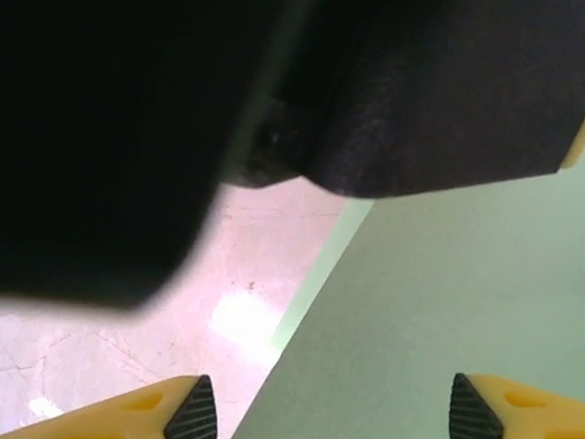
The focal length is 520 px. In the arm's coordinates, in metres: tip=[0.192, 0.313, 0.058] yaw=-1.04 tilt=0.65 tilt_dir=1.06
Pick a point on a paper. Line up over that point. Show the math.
Paper: at (500, 324)
Where the gripper would land: (397, 351)
Error right in the image ≈ 0.027 m
Error up in the image ≈ 0.008 m
Image right, in the arm's axes = (cos(yaw), sin(yaw)) = (cos(-1.04), sin(-1.04)) = (0.506, -0.862)
Image up, in the arm's axes = (-sin(yaw), cos(yaw)) = (0.862, 0.506)
Move = error right * image right + error up * image up = 0.027 * (0.506, -0.862) + 0.008 * (0.862, 0.506) = (0.021, -0.019) m
Target = tip + move = (0.192, 0.313) + (0.021, -0.019) = (0.213, 0.294) m
Distance to move = sqrt(0.021^2 + (-0.019)^2) = 0.028 m
Lined up already (within 0.02 m)? 0.028 >= 0.02, so no
